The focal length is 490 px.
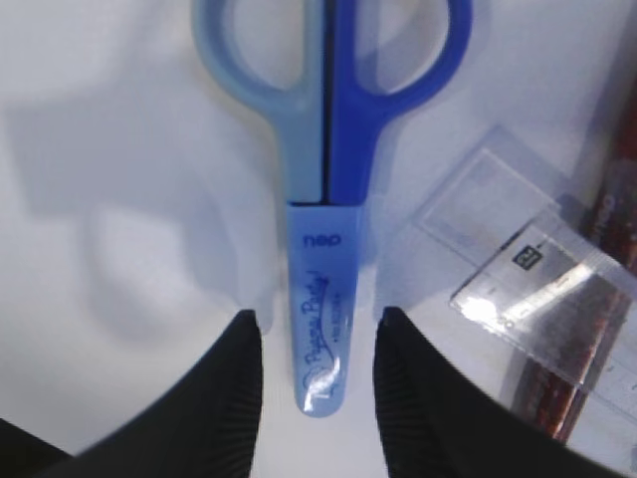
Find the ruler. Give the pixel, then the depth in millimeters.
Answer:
[542, 289], 110 millimeters

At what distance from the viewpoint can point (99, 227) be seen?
0.12m

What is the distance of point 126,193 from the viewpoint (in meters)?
0.12

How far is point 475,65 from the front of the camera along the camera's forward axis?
10.3 cm

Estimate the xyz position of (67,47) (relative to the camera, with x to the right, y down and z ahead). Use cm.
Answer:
(-5.2, -3.6, 10.1)

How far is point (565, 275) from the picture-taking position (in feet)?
0.36

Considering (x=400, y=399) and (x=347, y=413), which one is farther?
(x=347, y=413)

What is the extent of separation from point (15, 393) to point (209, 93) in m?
0.11

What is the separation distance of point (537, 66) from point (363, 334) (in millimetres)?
79

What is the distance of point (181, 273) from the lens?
12.6 centimetres

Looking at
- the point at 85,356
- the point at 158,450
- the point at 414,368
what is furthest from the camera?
the point at 85,356

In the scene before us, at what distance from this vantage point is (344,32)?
0.09 m

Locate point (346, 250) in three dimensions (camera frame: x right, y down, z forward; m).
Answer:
(0.006, 0.007, 0.114)

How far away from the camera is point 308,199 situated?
108 millimetres

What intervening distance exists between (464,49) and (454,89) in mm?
10

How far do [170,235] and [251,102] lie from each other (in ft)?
0.14

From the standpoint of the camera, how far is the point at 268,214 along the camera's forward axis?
0.12m

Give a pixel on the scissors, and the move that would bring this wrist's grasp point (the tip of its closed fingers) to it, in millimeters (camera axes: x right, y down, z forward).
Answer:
[323,220], offset (2, -26, -11)

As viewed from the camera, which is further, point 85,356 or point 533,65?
point 85,356
